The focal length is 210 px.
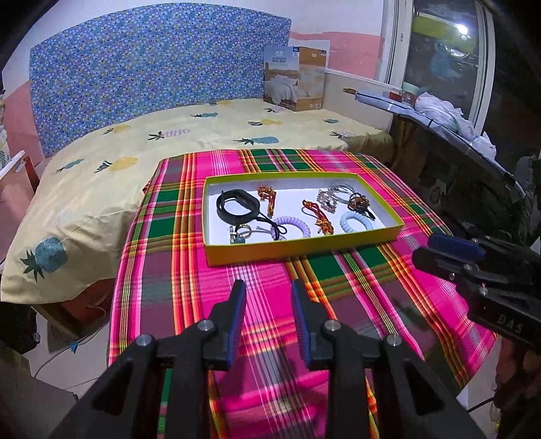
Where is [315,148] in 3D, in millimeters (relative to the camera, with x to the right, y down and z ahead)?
(184, -322, 741)

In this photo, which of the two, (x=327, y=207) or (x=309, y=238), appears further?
(x=327, y=207)

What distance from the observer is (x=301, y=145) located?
73.3cm

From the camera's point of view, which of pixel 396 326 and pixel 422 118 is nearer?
pixel 396 326

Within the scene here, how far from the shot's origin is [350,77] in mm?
1101

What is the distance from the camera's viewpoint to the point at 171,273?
211 mm

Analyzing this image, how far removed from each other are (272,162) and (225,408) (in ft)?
1.412

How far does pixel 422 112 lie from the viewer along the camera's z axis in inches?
21.50

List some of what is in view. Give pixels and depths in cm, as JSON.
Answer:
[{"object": "plaid cloth", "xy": [189, 270], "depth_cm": 21.8}]

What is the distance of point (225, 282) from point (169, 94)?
139.7cm

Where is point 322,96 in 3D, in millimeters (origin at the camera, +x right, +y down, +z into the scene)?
(436, -1073, 1350)

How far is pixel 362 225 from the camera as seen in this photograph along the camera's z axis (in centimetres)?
30.1

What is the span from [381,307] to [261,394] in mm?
158

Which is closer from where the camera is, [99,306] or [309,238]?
[309,238]

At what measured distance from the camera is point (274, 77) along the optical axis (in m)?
1.261

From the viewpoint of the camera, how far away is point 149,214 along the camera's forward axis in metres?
0.279

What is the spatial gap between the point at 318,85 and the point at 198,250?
1.583m

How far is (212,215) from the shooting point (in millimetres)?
287
